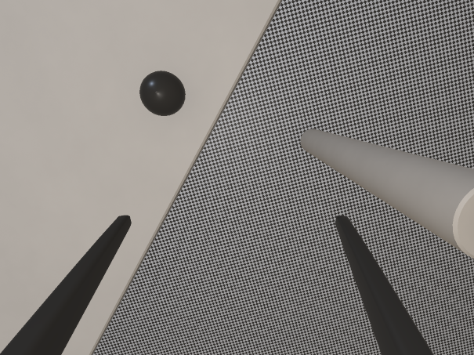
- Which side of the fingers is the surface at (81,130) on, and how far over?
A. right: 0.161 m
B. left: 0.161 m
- B.
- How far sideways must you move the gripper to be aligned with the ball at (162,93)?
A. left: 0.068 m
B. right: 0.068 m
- A.
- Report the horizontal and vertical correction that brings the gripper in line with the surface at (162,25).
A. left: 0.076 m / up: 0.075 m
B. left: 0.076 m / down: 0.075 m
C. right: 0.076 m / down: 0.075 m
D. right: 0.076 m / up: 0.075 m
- A.
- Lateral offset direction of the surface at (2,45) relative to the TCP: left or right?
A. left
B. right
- A.
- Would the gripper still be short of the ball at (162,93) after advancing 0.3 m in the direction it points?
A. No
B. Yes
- A.
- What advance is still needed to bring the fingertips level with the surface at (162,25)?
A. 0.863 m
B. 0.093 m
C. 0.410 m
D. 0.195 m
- D.
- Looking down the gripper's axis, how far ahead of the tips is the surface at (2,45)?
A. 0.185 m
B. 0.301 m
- A.
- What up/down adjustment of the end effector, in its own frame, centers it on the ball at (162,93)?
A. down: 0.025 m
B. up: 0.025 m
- B.
